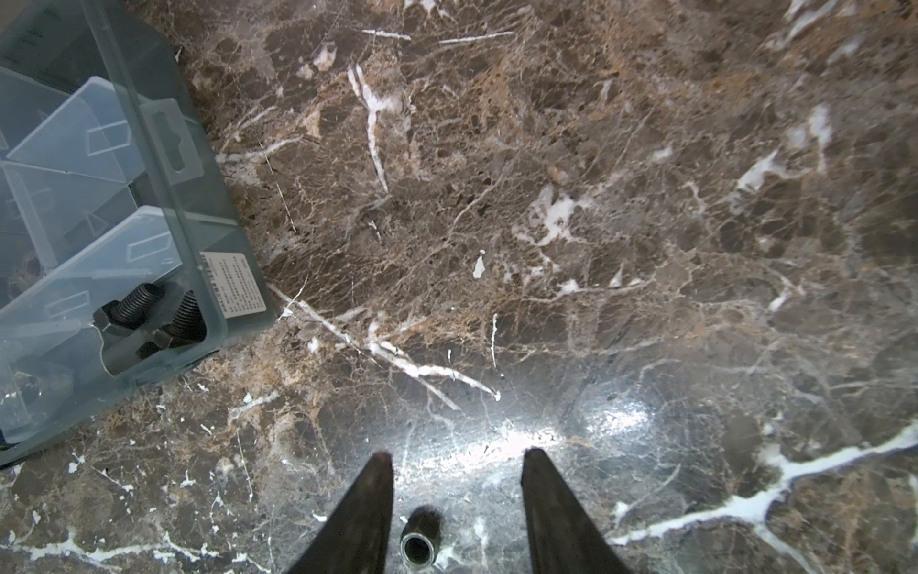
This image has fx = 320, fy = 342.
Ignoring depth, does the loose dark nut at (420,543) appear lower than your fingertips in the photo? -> yes
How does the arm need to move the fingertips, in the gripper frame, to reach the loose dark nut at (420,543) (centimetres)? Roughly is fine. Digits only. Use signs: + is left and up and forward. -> 2, -12, 4
